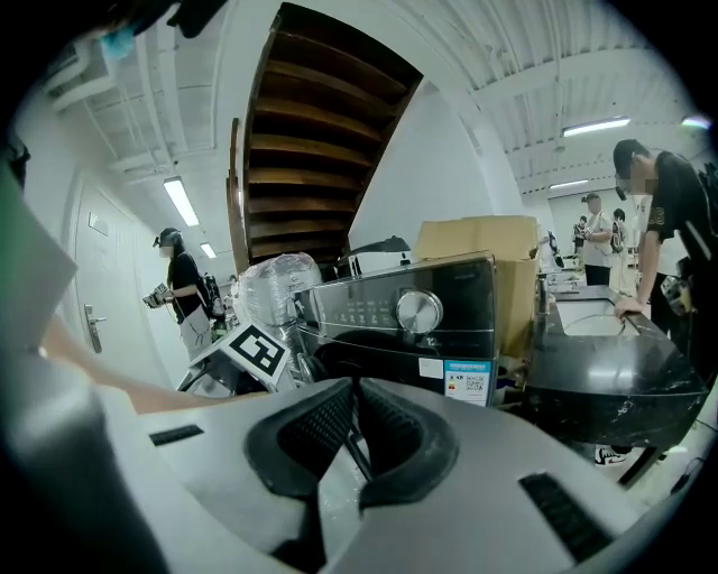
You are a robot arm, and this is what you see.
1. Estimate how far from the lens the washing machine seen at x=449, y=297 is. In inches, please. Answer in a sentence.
The washing machine seen at x=449, y=297 lies at roughly 8.3 in from the camera.
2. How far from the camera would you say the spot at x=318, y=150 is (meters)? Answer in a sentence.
Along the camera's viewing axis, the spot at x=318, y=150 is 1.123 m out.
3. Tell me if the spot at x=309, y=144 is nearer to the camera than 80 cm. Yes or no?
No.
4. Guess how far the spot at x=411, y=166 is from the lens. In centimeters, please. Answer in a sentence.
The z-distance from the camera to the spot at x=411, y=166 is 125.1 cm.
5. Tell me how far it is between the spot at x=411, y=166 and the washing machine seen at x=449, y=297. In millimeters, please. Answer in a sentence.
A string stretched from the spot at x=411, y=166 to the washing machine seen at x=449, y=297 would measure 1569 mm.
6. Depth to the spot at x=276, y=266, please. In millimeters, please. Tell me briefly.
The depth of the spot at x=276, y=266 is 960 mm.
